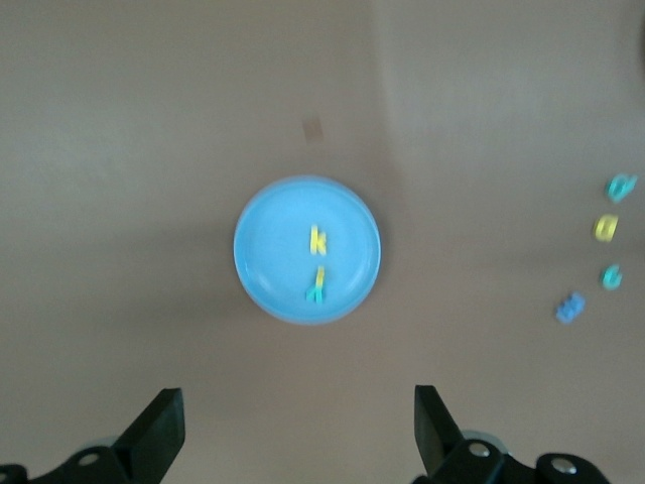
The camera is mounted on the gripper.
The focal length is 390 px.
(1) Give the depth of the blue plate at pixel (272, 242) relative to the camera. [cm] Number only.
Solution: 54.4
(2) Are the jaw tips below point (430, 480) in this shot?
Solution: no
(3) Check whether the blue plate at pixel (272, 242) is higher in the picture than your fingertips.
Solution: yes
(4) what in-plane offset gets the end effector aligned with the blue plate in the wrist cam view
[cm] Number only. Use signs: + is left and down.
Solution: 6.4, -3.4
